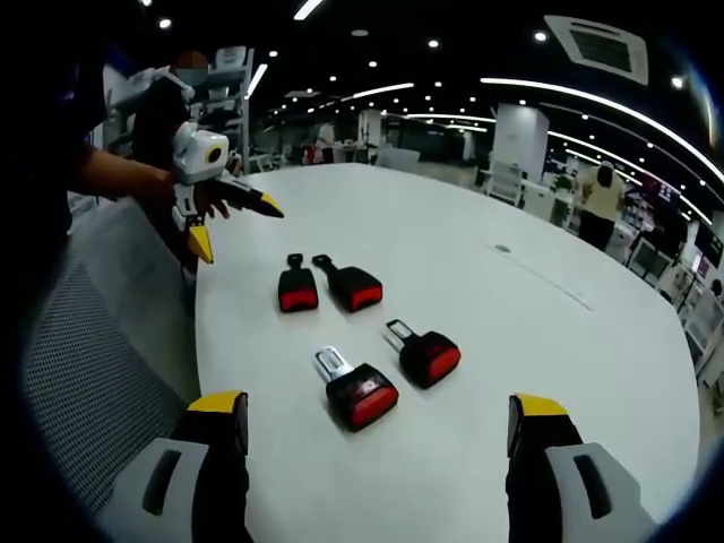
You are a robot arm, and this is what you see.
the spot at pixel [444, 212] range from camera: 28.6 in.
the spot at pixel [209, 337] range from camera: 9.8 in.
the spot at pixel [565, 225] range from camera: 85.1 in.
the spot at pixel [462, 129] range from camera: 196.0 in.
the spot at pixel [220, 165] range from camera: 10.7 in.
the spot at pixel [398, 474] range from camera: 5.7 in.
